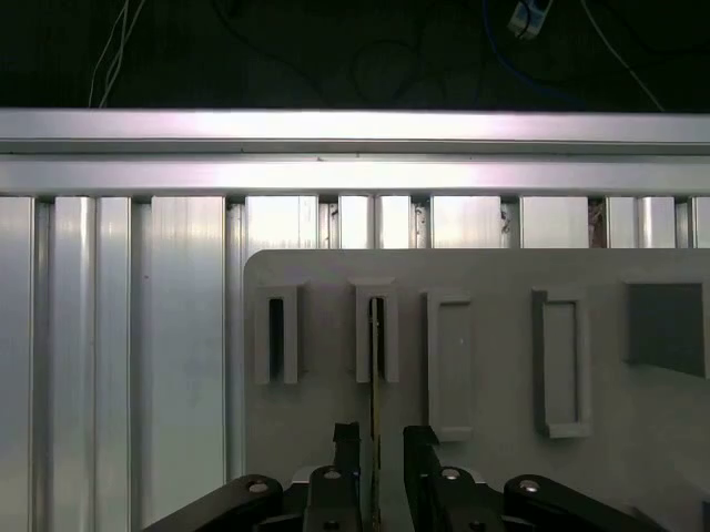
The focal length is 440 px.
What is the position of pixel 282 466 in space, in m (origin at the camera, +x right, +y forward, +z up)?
(-0.029, 0.179, -0.079)

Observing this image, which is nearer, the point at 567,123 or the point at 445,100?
the point at 567,123

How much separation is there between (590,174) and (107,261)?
8.49 inches

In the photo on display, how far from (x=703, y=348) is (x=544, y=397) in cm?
5.6

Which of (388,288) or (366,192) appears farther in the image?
(366,192)

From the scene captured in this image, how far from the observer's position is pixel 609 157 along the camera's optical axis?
19.7 cm

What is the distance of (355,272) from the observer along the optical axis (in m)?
0.182

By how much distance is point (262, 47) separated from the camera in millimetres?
1012

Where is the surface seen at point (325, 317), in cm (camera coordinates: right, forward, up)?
(-1.1, 18.1, -1.8)

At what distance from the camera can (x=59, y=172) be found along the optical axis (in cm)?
18.6

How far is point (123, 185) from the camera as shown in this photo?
187 mm

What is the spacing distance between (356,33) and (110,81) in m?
0.579

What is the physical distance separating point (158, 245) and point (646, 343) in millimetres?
206

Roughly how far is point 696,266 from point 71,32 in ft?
4.152

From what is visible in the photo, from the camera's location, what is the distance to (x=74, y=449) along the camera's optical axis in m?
0.183

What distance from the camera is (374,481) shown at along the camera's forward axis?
0.168 metres

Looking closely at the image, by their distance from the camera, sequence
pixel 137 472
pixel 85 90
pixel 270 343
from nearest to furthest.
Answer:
pixel 270 343 < pixel 137 472 < pixel 85 90

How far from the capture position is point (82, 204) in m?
0.186

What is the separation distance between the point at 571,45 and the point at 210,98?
868 millimetres

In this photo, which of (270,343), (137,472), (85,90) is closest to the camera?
(270,343)

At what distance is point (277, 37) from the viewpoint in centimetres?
101.4

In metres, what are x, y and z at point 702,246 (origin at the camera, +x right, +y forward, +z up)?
(0.158, 0.196, 0.012)

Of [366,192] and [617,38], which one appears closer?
[366,192]
